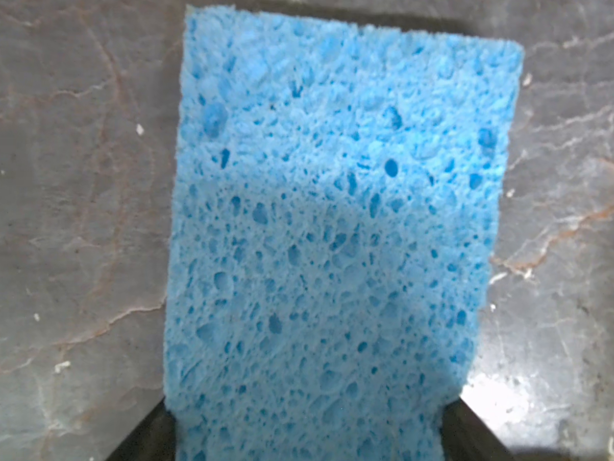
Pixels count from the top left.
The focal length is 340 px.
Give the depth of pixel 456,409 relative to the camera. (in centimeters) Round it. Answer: 8 centimeters
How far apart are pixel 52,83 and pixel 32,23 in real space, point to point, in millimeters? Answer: 15 millimeters
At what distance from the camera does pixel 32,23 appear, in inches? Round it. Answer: 3 inches
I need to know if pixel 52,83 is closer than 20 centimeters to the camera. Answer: yes
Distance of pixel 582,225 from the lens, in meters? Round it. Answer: 0.09 meters
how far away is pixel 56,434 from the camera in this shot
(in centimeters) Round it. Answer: 10 centimeters
